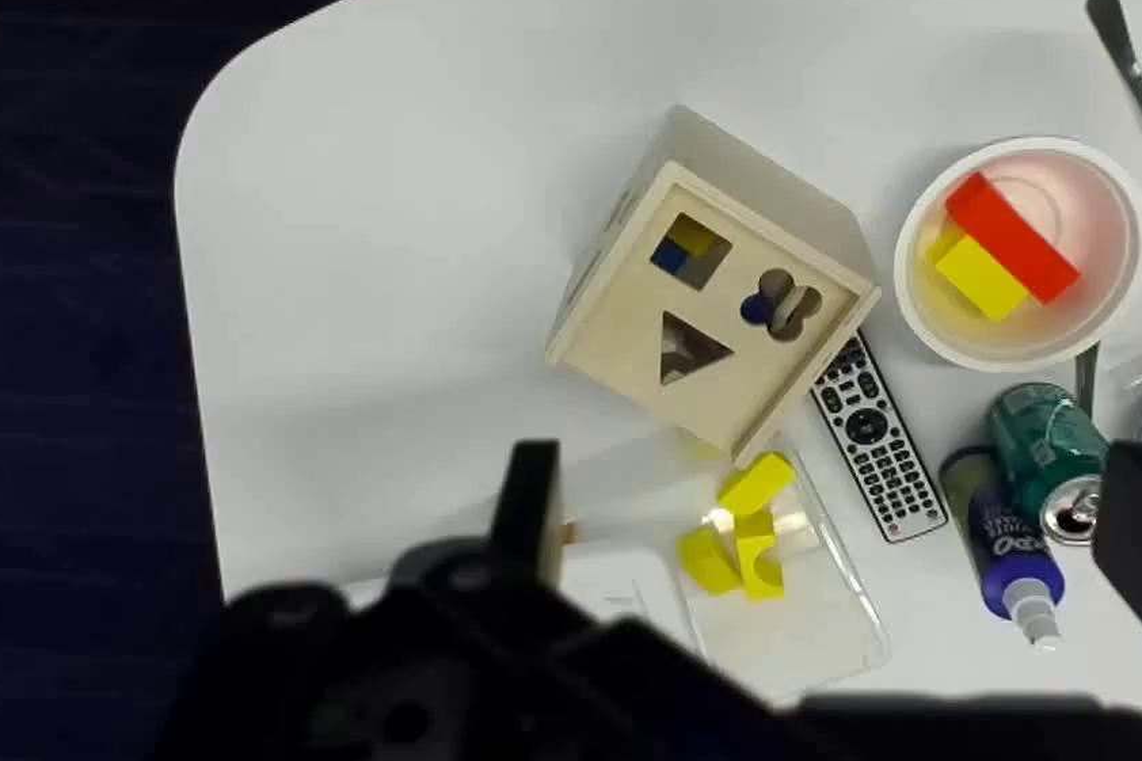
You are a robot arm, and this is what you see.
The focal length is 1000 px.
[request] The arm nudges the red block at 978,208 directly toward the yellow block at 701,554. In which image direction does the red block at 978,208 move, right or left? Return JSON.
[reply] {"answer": "left"}
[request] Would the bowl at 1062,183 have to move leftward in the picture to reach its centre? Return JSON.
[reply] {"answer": "yes"}
